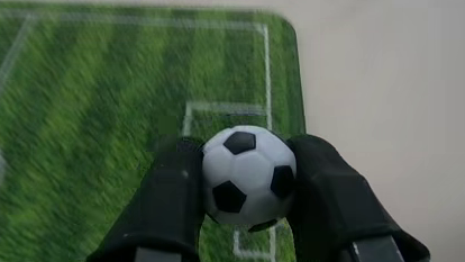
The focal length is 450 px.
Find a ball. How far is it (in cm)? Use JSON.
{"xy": [248, 164], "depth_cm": 8.6}
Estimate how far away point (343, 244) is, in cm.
6.5
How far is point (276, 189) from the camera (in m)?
0.085
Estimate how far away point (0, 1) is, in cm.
20.5
